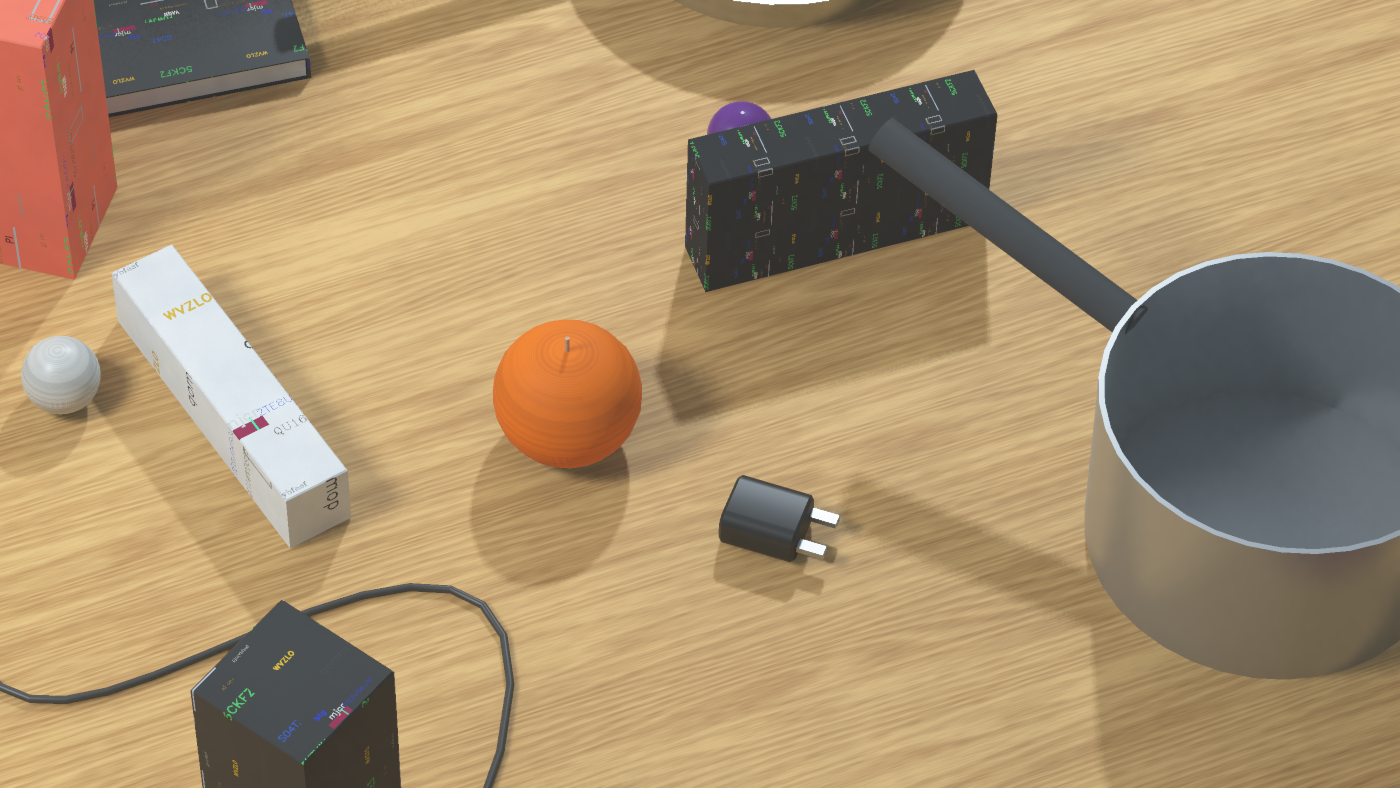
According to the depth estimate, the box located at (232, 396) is 2.3 meters from the camera.
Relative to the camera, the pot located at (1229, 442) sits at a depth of 2.4 meters.
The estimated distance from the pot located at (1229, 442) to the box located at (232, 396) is 0.5 meters.
